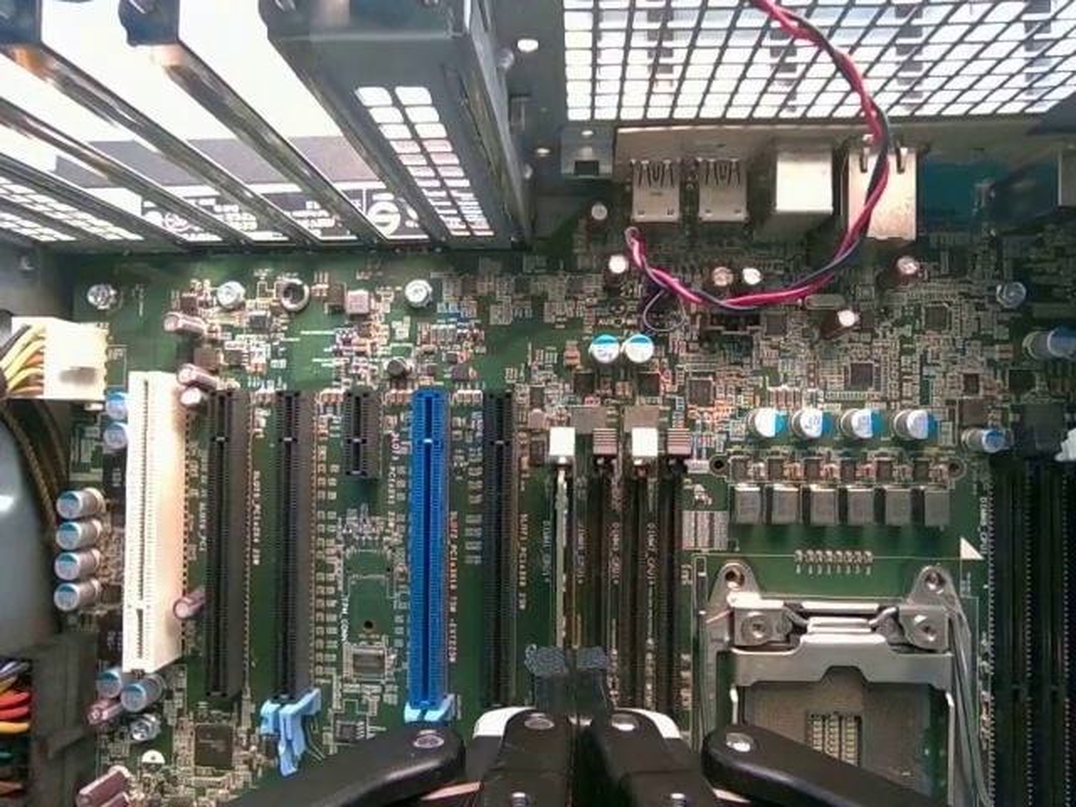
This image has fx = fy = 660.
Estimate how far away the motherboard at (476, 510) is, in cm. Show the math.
Physical span ≈ 27.8 cm
Edge pixels: (104, 512), (1049, 508)
Span in pixels = sqrt((1049 - 104)^2 + (512 - 508)^2) = 945 px
Depth = focal length * physical span / span in pixels = 660 * 27.8 / 945 = 19.4 cm
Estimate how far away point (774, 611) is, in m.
0.186
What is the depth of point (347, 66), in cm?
9.7
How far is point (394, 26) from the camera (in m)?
0.089
